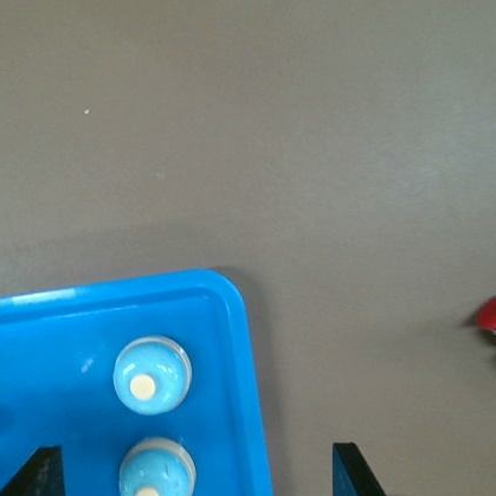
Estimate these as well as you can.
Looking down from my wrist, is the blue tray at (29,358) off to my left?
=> yes
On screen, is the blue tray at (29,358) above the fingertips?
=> yes
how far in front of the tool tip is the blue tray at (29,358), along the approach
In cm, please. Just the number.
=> 23.3
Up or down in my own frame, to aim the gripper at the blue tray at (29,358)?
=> down
